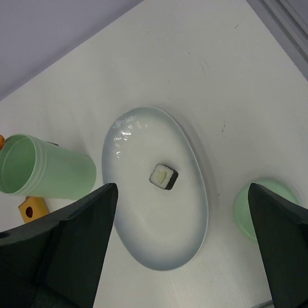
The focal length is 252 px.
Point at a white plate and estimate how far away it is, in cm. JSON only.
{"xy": [150, 225], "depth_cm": 47.7}
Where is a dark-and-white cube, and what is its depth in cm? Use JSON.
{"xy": [164, 177], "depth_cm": 46.5}
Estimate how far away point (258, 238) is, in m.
0.13
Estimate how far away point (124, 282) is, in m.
0.47
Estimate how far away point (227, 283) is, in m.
0.42
